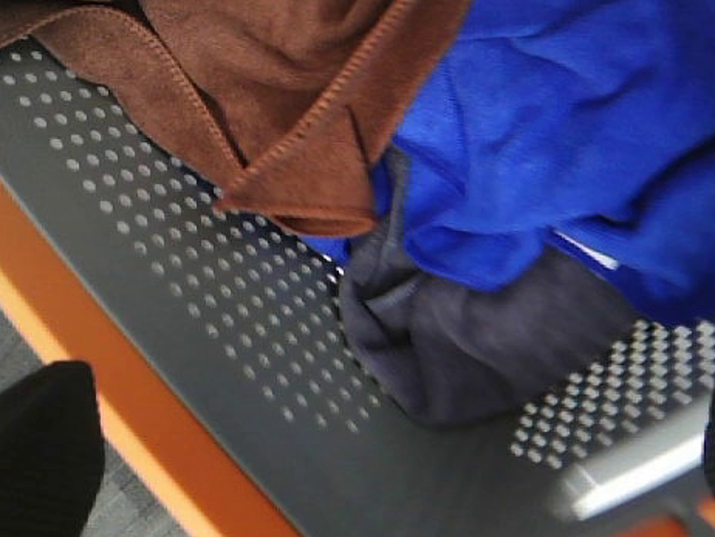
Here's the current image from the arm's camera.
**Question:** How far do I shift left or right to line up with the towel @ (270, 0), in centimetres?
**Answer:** Left by 5.0 centimetres.

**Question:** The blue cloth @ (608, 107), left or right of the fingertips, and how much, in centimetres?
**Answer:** Right by 7.6 centimetres.

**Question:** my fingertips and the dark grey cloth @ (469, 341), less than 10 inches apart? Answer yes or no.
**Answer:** Yes.

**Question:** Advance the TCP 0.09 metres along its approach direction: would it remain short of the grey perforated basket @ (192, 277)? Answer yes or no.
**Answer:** Yes.

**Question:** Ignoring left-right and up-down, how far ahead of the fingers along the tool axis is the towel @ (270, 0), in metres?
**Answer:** 0.210 metres.

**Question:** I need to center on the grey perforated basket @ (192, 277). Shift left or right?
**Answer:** Left.

